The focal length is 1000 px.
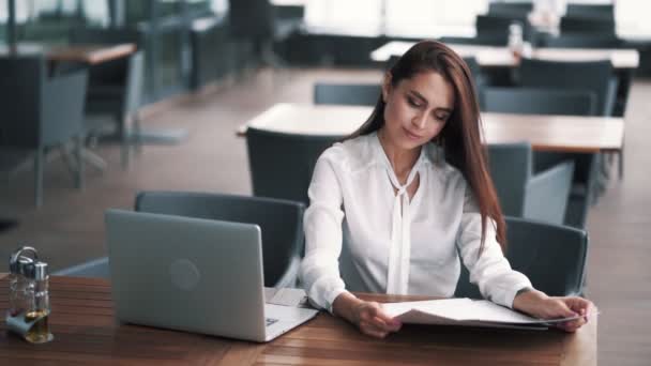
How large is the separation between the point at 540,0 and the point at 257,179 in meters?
8.80

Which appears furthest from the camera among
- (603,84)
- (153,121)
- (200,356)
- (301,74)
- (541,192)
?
(301,74)

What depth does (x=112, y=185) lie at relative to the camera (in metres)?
6.51

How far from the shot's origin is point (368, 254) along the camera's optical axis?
94.3 inches

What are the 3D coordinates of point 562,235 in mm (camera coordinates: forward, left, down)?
(2498, -591, 132)

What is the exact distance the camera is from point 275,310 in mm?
2086

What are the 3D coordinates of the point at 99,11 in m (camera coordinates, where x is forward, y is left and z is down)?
(8.90, 2.01, -1.52)

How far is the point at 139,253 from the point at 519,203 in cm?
203

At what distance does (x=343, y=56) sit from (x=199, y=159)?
622 cm

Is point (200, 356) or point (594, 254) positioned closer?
point (200, 356)

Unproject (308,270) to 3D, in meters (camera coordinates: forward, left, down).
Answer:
(2.15, 0.04, 0.19)

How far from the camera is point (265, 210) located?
110 inches

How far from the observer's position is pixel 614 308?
4207mm

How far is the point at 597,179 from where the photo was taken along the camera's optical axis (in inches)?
248

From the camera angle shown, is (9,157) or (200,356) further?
(9,157)

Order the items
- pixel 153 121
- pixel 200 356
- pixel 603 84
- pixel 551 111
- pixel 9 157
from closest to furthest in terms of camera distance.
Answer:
pixel 200 356
pixel 551 111
pixel 603 84
pixel 9 157
pixel 153 121

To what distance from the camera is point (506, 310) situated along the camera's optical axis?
2.03 meters

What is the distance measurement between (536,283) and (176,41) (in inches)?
330

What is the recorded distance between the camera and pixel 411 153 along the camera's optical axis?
8.02ft

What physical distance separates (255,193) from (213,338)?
184 cm

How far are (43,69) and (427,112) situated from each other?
3881mm

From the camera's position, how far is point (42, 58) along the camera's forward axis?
5633 millimetres

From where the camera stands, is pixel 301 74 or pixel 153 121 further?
pixel 301 74
